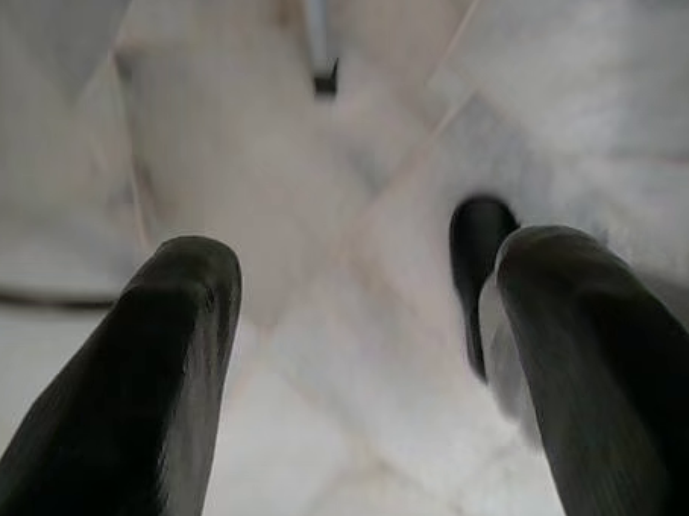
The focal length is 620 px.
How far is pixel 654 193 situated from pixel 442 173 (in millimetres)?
207

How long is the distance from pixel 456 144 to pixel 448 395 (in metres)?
0.258

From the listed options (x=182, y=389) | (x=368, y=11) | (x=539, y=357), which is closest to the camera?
(x=182, y=389)

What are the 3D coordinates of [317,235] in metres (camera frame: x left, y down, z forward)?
(0.028, -0.023, 0.636)

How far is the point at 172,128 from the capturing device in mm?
639

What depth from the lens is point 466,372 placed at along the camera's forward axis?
0.646 meters

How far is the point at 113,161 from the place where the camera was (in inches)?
25.73

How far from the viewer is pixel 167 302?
7.4cm

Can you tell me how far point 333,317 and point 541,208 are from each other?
0.780 feet

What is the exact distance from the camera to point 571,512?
0.265 ft

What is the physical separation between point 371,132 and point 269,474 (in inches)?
14.88

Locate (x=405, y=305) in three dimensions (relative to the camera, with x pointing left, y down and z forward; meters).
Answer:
(-0.063, 0.048, 0.640)

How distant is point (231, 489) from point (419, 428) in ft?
0.702

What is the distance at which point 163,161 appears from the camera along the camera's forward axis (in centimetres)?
64.5

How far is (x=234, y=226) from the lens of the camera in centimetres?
64.3

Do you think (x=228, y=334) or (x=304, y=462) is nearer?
(x=228, y=334)

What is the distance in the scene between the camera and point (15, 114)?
0.665 m

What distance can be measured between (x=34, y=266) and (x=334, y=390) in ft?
1.199

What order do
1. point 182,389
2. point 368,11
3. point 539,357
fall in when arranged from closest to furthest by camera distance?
point 182,389 < point 539,357 < point 368,11

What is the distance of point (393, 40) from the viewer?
0.605 metres

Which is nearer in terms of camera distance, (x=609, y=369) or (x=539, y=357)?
(x=609, y=369)

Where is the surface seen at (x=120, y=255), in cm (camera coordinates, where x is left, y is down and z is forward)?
(24.4, -0.3, 66.3)

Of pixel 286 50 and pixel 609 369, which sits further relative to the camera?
pixel 286 50
